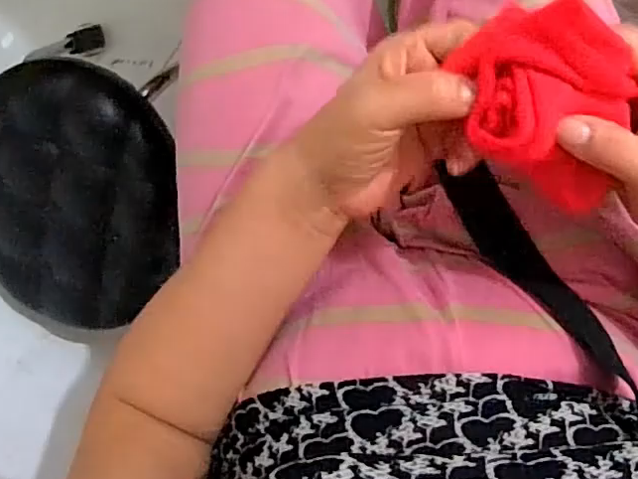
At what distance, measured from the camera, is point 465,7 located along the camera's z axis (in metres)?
0.369

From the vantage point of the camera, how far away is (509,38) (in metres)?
0.252

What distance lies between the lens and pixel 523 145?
0.857 ft

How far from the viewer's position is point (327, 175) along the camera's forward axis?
30.5 cm

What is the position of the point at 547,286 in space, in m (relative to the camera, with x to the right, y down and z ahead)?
(0.136, 0.031, 0.354)

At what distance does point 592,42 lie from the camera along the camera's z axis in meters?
0.240

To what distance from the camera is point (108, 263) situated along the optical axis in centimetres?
67.0

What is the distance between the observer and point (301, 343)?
35.6 centimetres

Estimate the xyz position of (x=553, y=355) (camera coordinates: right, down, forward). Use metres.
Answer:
(0.125, 0.068, 0.319)

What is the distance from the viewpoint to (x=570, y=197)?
28.8 cm

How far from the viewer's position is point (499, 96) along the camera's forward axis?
262 mm

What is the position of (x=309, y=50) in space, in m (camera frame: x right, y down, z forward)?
(-0.008, -0.119, 0.378)
